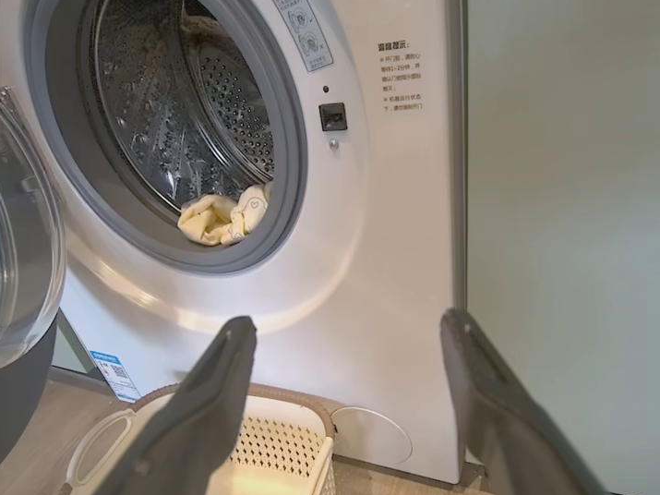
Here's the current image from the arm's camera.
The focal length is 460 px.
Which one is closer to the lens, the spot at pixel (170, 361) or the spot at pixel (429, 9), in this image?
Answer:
the spot at pixel (429, 9)
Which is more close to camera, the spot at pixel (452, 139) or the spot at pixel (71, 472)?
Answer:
the spot at pixel (452, 139)
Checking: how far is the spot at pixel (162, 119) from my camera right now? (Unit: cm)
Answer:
59.7 centimetres
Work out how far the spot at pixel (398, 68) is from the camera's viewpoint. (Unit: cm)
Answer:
31.8 centimetres
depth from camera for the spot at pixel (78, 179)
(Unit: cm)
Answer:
53.8 centimetres
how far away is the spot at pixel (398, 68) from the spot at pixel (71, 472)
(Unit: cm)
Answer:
54.2 centimetres
